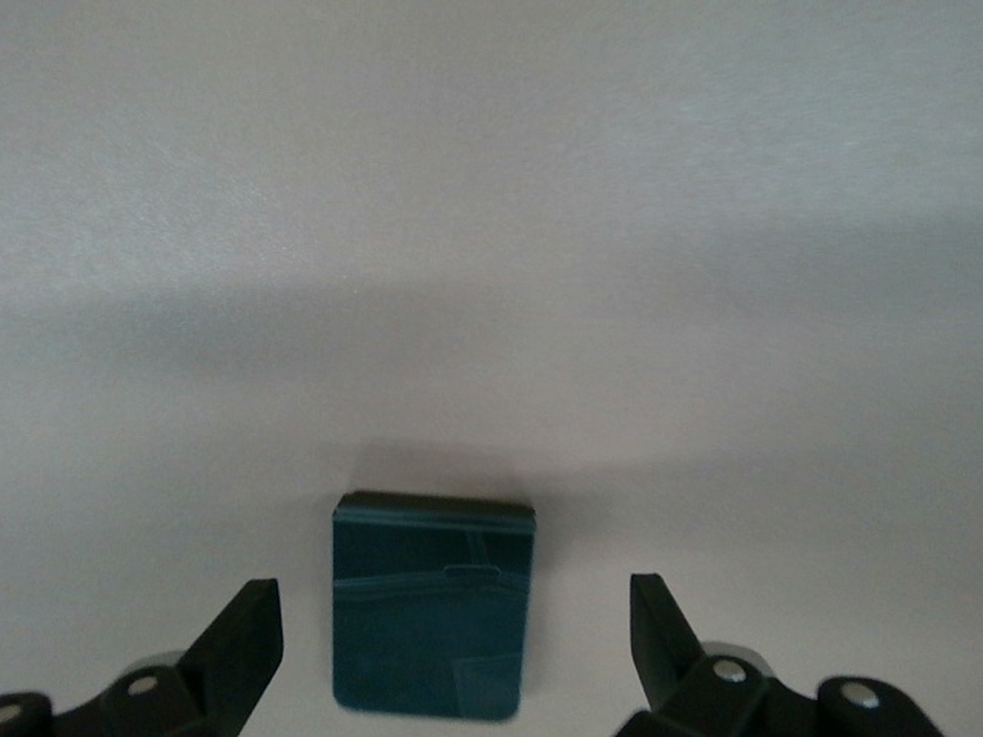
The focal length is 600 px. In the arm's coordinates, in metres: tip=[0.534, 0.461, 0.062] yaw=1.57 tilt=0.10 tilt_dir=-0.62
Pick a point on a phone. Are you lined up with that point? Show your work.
Phone: at (433, 607)
Where the gripper would land: (469, 520)
Error right in the picture ≈ -0.014 m
Error up in the picture ≈ -0.033 m
Picture right, in the arm's axes = (cos(yaw), sin(yaw)) = (cos(1.57), sin(1.57)) = (0.001, 1.000)
Picture up, in the arm's axes = (-sin(yaw), cos(yaw)) = (-1.000, 0.001)
Move = error right × picture right + error up × picture up = -0.014 × (0.001, 1.000) + (-0.033) × (-1.000, 0.001) = (0.033, -0.014) m
Target = tip + move = (0.534, 0.461) + (0.033, -0.014) = (0.567, 0.447) m
Length of the move = √(0.033² + (-0.014)²) = 0.036 m
Lined up (within 0.02 m)? 0.036 ≥ 0.02, so no
